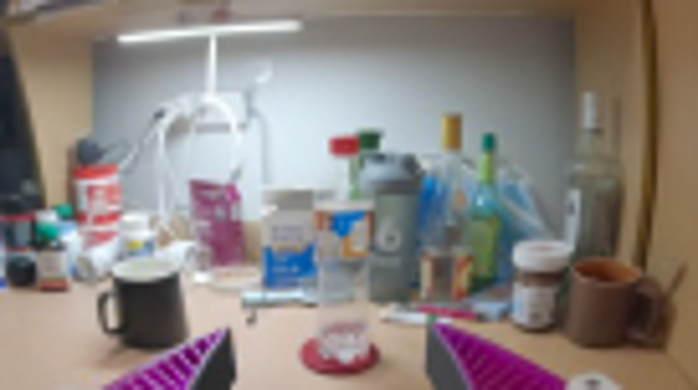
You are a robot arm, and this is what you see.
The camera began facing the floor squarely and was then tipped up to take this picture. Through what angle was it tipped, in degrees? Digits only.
80
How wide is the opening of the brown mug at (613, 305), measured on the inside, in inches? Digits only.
4
